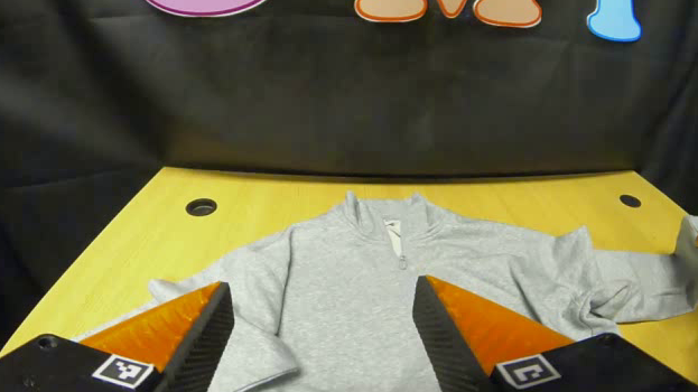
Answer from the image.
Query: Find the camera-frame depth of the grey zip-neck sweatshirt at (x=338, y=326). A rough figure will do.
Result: approx. 35 centimeters
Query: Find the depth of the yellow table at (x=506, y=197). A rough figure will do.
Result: approx. 60 centimeters
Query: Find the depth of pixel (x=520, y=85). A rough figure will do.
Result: approx. 54 centimeters
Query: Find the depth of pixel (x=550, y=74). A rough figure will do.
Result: approx. 52 centimeters
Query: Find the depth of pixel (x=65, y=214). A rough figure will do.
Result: approx. 57 centimeters
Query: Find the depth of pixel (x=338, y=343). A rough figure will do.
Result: approx. 33 centimeters
